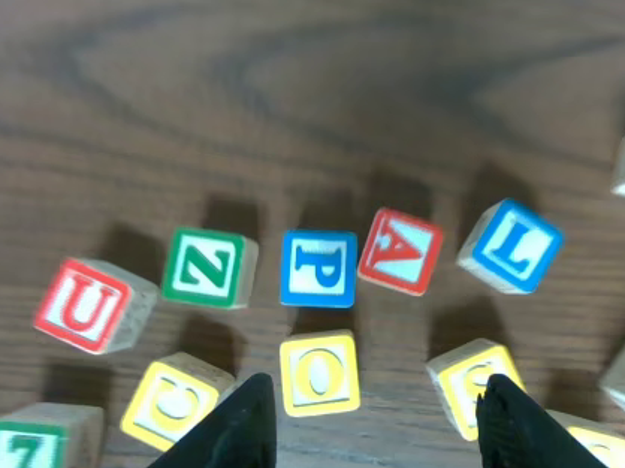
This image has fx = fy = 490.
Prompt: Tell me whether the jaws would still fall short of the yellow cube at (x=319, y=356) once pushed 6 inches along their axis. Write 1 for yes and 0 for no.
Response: 0

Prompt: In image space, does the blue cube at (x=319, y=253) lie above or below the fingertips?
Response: The blue cube at (x=319, y=253) appears above the fingertips in the picture.

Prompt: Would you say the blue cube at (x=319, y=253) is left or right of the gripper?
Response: Left, no doubt.

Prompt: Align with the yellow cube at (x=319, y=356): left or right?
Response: Going by the photo, left.

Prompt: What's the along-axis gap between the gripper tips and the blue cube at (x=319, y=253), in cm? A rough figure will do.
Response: 11 centimetres in the pointing direction.

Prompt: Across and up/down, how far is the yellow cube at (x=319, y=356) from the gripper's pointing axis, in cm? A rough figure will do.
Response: Go 2 centimetres left and 6 centimetres down.

